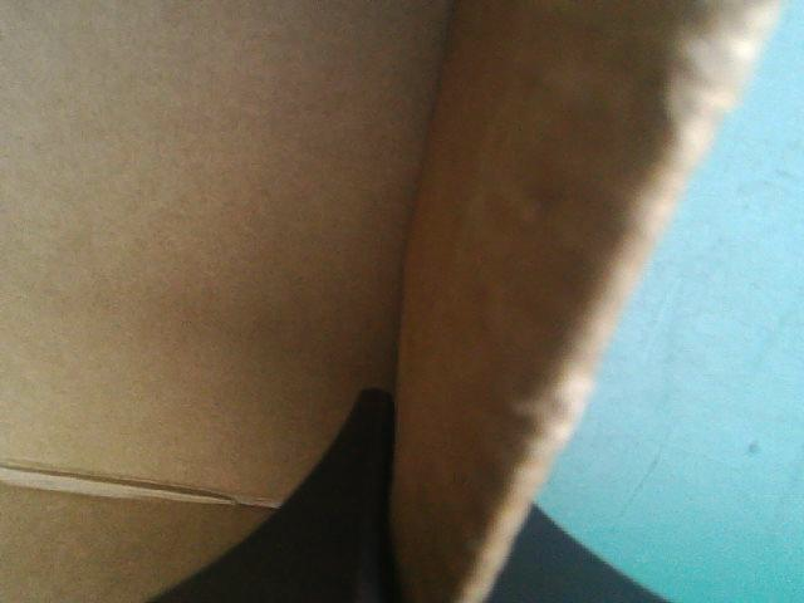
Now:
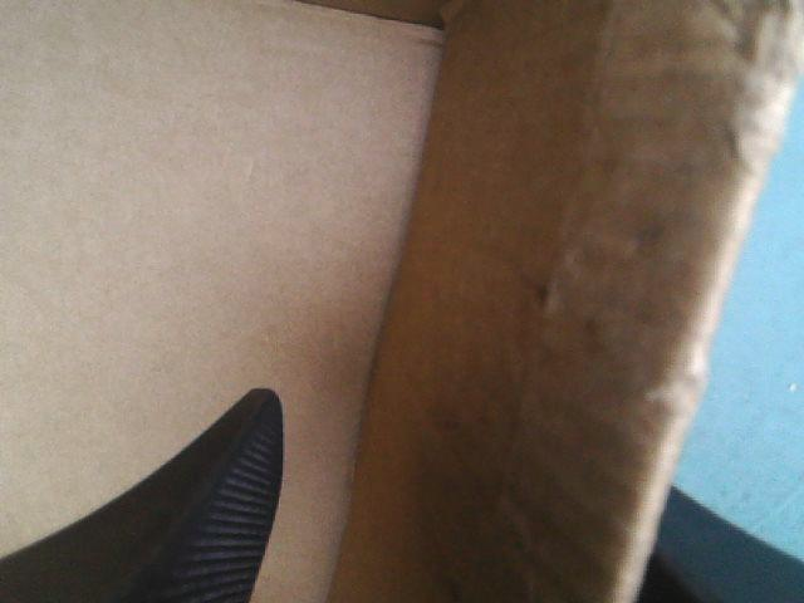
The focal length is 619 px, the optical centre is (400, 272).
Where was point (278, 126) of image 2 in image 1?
out of view
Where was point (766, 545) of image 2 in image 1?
on the gripper
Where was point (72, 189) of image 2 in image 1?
out of view
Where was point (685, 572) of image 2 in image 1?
on the gripper
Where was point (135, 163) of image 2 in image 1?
out of view
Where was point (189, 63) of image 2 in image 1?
out of view
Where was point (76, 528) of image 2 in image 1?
on the gripper
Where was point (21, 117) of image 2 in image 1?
out of view
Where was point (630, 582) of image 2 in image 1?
on the gripper
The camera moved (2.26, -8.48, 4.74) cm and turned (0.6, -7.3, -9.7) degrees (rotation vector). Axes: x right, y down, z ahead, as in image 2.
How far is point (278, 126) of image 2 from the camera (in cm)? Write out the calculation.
Match in image 1: out of view, so can't triangulate
Depth by eye: about 15.8 cm
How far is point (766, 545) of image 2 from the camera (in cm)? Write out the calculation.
Match in image 1: it moves with the camera, so can't triangulate
Depth by eye: about 7.3 cm
